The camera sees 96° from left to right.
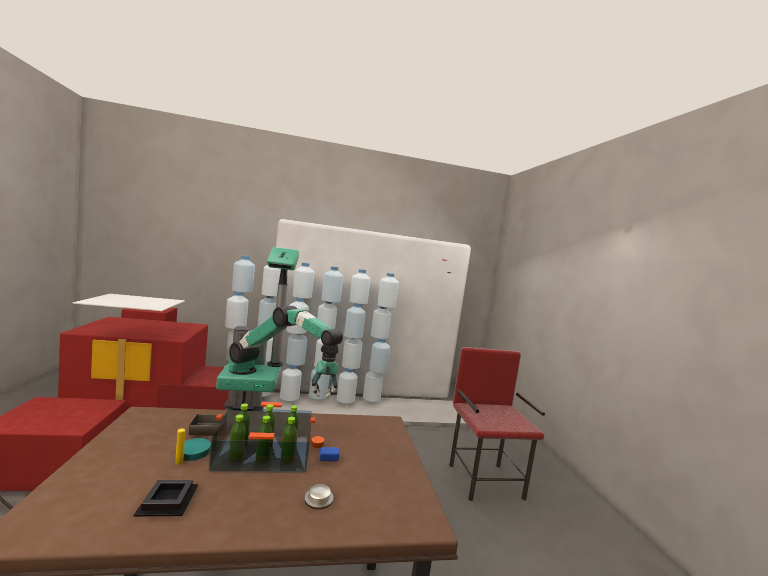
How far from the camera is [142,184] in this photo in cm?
402.4

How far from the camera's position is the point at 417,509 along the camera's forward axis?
1.243 metres

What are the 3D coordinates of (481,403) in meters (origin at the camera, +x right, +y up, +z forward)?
(0.833, -0.987, 2.968)

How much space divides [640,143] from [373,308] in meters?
2.891

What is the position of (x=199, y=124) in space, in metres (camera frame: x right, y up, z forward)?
(-2.151, 1.906, 4.048)

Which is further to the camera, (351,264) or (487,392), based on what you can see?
(351,264)

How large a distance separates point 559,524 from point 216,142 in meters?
4.956

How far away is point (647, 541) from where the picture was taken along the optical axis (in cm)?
239.6

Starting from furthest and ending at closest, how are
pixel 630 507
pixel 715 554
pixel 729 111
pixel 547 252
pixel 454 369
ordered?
pixel 454 369
pixel 547 252
pixel 630 507
pixel 729 111
pixel 715 554

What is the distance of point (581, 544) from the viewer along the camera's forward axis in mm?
2294

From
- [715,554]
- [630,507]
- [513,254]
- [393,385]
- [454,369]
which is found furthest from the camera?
[454,369]

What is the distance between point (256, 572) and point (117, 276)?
373.9 centimetres

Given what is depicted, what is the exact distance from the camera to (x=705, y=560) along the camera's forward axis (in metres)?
2.090

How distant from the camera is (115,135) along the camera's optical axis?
3916 mm

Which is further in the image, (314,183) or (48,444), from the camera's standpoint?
(314,183)

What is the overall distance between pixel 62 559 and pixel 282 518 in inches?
22.03

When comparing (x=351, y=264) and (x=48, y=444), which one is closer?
(x=48, y=444)

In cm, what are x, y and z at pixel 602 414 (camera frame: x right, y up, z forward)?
(183.8, -106.4, 292.0)

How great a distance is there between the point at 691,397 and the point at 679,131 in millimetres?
1877

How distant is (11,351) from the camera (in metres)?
3.265

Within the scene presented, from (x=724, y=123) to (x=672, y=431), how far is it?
2052 mm

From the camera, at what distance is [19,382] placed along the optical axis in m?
3.394

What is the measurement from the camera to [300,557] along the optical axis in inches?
40.58
